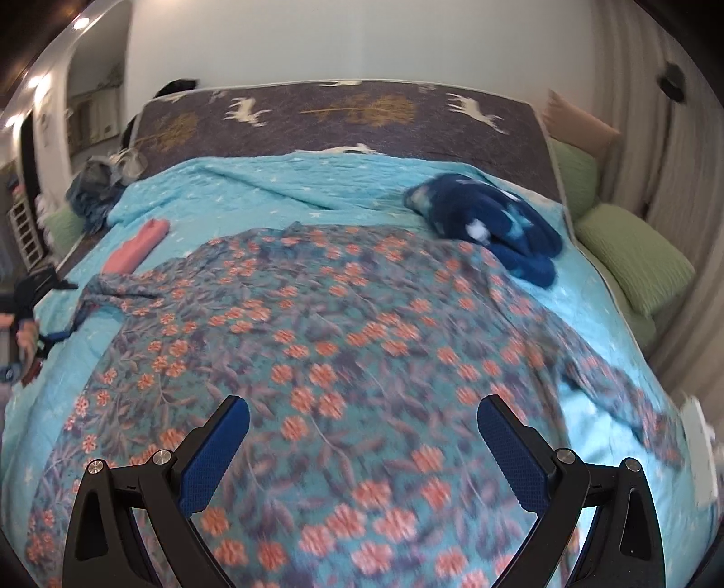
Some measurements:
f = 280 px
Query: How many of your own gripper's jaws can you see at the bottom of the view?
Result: I can see two gripper jaws at the bottom.
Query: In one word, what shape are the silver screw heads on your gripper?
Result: Round
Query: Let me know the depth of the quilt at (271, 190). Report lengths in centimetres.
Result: 68.8 cm
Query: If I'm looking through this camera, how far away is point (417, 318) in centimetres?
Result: 25.5 cm
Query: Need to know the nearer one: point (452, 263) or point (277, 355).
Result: point (277, 355)
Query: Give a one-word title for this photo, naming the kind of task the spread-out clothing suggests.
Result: Laundry
